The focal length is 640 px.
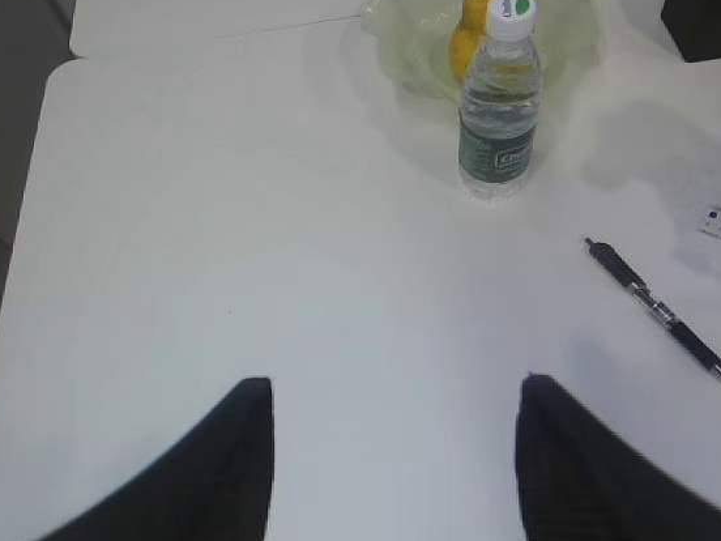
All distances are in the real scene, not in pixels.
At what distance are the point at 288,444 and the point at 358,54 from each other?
1.321 ft

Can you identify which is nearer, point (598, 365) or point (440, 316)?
point (598, 365)

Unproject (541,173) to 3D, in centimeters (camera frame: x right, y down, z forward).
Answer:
(15.9, -8.6, 55.9)

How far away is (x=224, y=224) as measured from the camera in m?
0.571

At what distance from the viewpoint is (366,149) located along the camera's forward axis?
596 mm

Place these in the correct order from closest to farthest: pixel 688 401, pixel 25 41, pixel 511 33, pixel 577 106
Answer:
1. pixel 511 33
2. pixel 688 401
3. pixel 577 106
4. pixel 25 41

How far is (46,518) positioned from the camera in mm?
463

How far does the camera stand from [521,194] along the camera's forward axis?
54.9cm

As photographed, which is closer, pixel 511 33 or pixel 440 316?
pixel 511 33

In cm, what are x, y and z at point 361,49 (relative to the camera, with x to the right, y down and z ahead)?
(0.1, -23.1, 66.5)

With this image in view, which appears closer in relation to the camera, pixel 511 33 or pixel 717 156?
pixel 511 33

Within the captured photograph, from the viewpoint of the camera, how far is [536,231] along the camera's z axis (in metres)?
0.530

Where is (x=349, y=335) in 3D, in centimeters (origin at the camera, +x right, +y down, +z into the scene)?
(-0.9, 5.0, 50.3)

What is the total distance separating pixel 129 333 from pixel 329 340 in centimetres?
16.3

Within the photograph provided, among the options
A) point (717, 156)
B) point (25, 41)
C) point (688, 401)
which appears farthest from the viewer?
point (25, 41)

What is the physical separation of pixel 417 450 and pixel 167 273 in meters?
0.257

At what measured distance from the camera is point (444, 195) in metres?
0.559

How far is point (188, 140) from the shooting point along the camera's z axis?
2.059 feet

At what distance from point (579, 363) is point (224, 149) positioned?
37.3 centimetres

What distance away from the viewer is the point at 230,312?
526 mm

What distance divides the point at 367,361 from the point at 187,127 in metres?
0.310

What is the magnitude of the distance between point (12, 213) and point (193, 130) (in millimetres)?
864

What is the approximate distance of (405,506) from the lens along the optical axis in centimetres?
43.6
